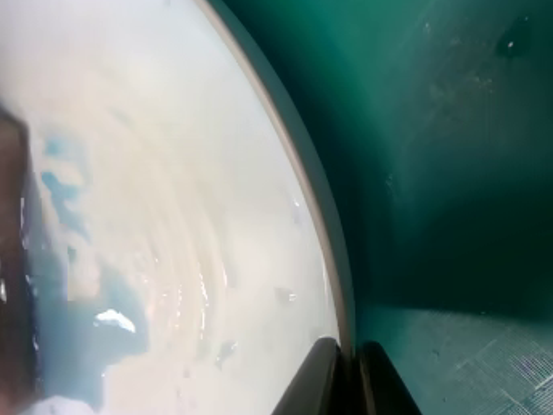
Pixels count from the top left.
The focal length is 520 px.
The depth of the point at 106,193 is 14 centimetres.
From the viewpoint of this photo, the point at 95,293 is 15 centimetres away.
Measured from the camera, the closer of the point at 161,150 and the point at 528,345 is the point at 528,345.
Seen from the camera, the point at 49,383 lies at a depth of 18 centimetres.
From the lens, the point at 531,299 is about 9 centimetres away.
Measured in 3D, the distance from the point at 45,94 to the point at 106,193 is 3 centimetres.
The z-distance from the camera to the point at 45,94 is 14 centimetres.
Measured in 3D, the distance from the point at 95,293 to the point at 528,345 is 11 centimetres.
